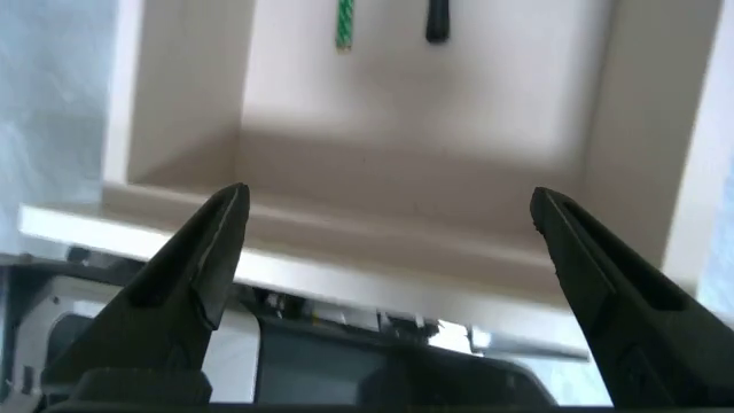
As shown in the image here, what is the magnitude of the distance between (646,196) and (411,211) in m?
0.182

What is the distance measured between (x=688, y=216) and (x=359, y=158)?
9.66 inches

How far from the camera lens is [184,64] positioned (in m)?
0.283

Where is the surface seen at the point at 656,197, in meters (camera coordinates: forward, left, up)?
(0.221, -0.174, 0.004)

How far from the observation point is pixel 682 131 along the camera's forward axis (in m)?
0.208

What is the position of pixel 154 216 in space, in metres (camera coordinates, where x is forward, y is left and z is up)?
(0.246, 0.139, -0.008)

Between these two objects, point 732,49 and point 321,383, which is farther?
point 321,383

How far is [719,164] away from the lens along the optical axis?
19.9cm

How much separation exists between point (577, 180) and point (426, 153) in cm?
13.5

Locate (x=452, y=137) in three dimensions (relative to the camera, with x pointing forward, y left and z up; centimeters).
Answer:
(34.4, -8.0, 6.2)

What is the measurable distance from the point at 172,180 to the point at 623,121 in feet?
1.125

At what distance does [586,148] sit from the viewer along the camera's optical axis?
0.326 m

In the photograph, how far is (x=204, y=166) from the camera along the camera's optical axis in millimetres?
330

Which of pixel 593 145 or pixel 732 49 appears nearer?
pixel 732 49

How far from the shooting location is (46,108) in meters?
0.938

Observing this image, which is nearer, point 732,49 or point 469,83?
point 732,49

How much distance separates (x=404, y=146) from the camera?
35.2 cm

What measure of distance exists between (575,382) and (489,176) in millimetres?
614

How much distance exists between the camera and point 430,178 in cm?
35.0

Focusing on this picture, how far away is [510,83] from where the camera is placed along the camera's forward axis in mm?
334

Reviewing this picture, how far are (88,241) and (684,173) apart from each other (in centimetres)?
34.9
